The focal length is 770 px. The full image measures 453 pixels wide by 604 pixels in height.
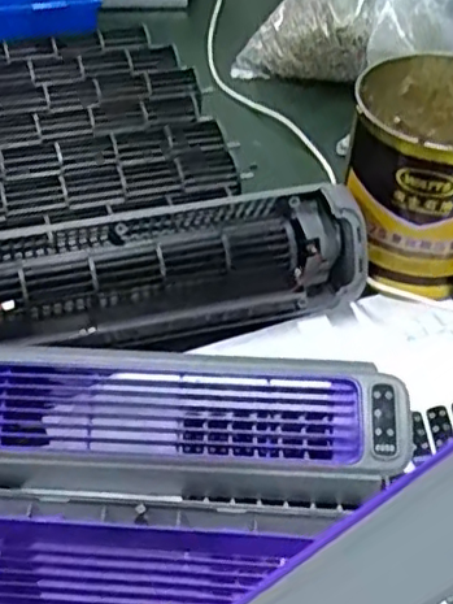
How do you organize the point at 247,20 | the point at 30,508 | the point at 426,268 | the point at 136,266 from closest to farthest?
the point at 30,508 < the point at 136,266 < the point at 426,268 < the point at 247,20

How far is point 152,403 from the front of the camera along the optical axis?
42.3cm

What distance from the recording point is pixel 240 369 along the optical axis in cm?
43.3

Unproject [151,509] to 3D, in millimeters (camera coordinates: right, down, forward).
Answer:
(-39, 107, 388)

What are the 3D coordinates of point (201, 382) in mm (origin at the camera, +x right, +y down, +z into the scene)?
(-14, 45, 429)

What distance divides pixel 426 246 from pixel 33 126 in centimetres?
30.9

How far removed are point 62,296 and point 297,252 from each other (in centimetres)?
15.7

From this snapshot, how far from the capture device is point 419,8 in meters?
0.560

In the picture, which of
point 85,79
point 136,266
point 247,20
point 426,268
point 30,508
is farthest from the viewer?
point 247,20

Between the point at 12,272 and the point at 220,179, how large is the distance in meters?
0.178

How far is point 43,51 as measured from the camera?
2.226 ft

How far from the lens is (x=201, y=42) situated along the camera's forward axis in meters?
0.812

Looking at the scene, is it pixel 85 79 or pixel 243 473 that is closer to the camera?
pixel 243 473

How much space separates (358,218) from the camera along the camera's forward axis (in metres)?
0.500

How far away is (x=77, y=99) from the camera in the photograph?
25.02 inches

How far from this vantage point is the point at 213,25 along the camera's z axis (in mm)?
821

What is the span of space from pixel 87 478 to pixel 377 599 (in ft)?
0.849

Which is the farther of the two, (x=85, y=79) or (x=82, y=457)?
(x=85, y=79)

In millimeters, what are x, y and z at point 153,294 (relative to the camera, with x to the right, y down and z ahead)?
(-47, -5, 496)

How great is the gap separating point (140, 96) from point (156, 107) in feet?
0.068

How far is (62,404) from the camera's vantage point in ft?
1.367

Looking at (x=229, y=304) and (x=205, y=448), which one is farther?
(x=229, y=304)

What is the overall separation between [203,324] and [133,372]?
85 millimetres
